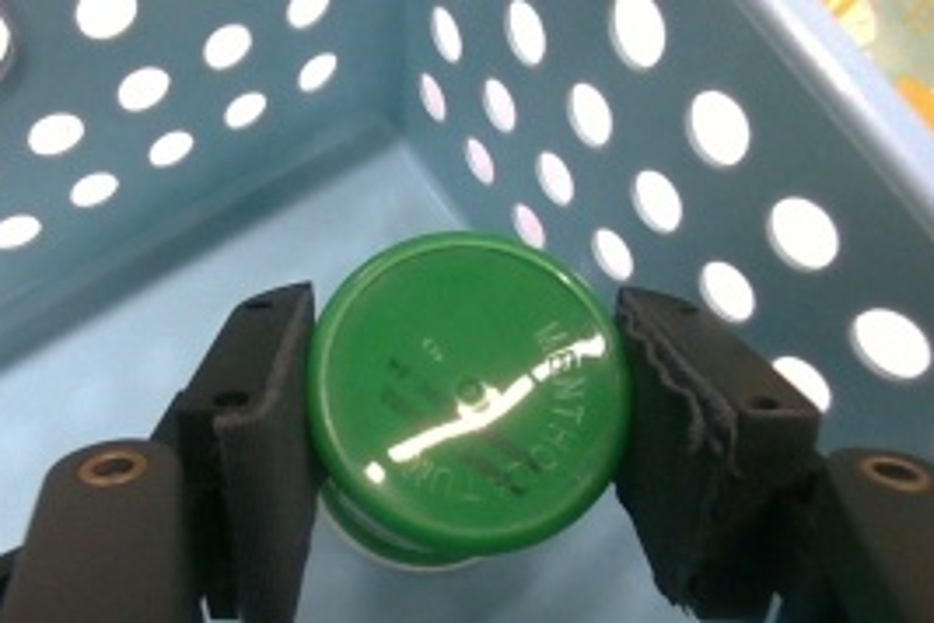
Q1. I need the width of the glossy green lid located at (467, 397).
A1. It measures about 4 cm.

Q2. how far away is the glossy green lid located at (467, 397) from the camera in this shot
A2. It's roughly 10 cm from the lens.

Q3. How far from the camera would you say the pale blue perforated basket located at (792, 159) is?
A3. Approximately 8 cm.

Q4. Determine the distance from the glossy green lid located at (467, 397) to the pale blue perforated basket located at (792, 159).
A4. My estimate is 4 cm.

